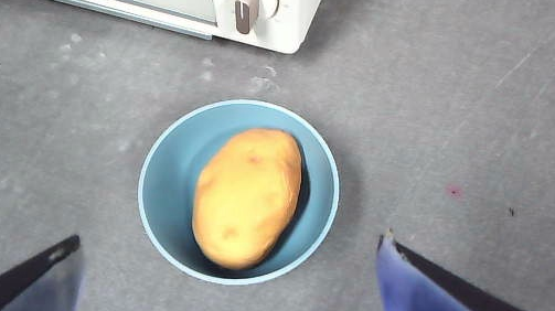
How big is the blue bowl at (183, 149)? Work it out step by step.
Real size ≈ 12.1 cm
Endpoints: (138, 192), (339, 192)
Apparent size = 339 − 138 = 201 px
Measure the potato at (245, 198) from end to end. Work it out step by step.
Real size ≈ 8.9 cm
Endpoints: (232, 269), (258, 129)
Apparent size = √((258 − 232)² + (269 − 129)²) = 142 px
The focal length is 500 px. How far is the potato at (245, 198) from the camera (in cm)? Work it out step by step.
Distance = focal length × real size ÷ apparent size = 500 × 8.9 ÷ 142 = 31.3 cm
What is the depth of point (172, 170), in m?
0.33
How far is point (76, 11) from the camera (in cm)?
44.9
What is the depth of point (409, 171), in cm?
35.1
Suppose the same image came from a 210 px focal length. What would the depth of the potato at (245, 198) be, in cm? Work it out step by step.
Distance = focal length × real size ÷ apparent size = 210 × 8.9 ÷ 142 = 13.2 cm
